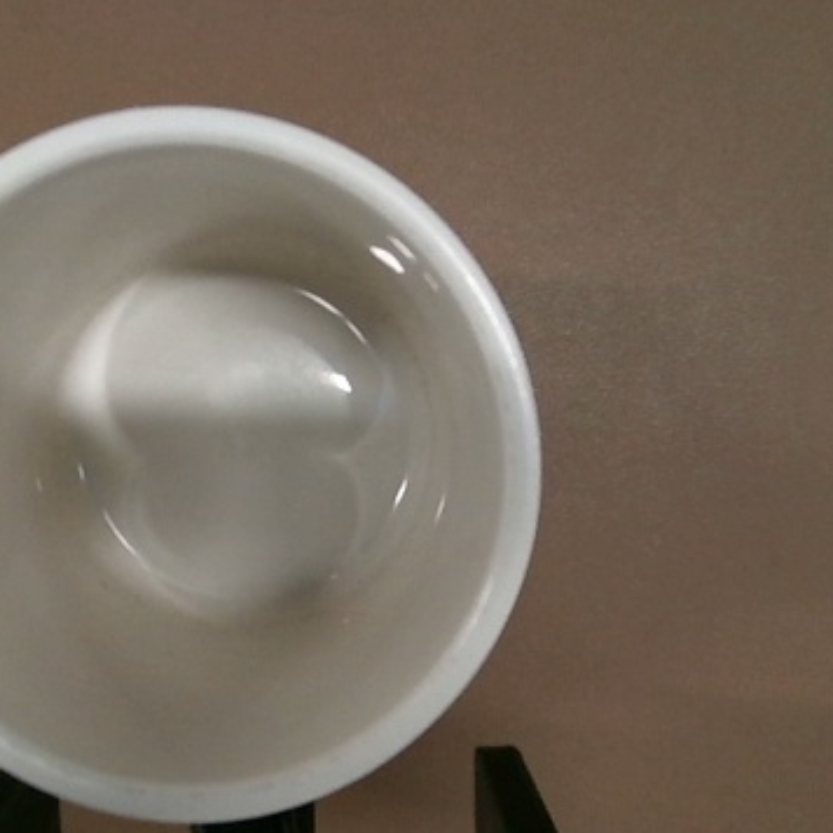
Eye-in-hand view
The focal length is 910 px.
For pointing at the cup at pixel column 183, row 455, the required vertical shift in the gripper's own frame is up.
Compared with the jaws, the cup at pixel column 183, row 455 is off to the left.
